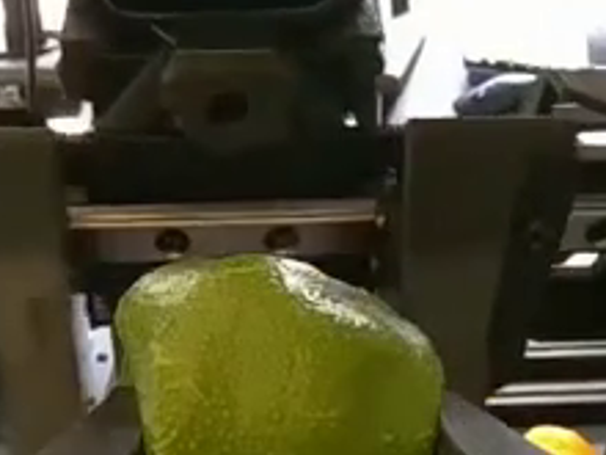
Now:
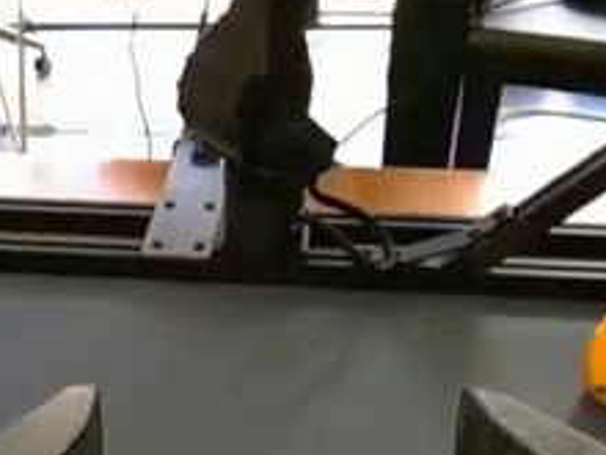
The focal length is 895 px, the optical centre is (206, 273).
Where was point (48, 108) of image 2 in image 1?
out of view
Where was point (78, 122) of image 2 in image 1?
out of view
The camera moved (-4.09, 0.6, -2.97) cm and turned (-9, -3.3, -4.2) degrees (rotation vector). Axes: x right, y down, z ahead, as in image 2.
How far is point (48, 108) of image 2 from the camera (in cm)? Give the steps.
Same point in image 1: out of view, so can't triangulate
Depth ≈ 261.4 cm
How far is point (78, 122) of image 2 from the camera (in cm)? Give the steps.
Same point in image 1: out of view, so can't triangulate
Depth ≈ 252.6 cm
